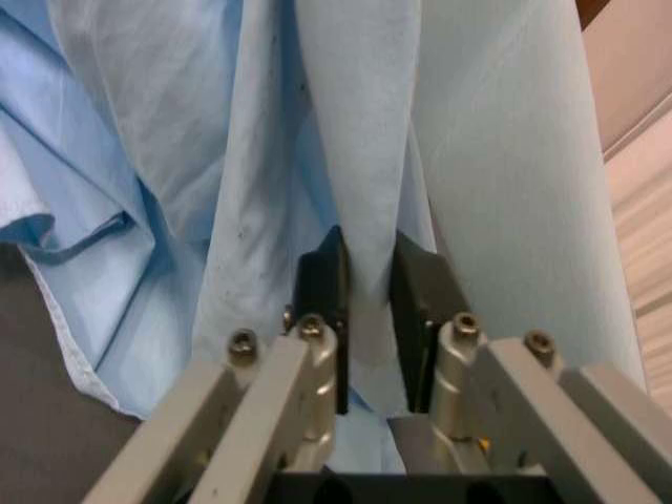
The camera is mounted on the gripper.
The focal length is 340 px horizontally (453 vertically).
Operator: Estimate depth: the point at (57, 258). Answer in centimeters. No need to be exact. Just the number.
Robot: 23
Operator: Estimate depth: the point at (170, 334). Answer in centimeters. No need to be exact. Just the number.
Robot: 25
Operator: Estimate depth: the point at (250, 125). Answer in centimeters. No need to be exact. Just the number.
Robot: 14
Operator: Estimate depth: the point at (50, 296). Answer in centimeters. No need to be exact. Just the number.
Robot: 22
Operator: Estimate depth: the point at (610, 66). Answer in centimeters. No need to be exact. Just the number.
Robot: 81
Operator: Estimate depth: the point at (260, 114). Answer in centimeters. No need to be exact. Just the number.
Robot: 14
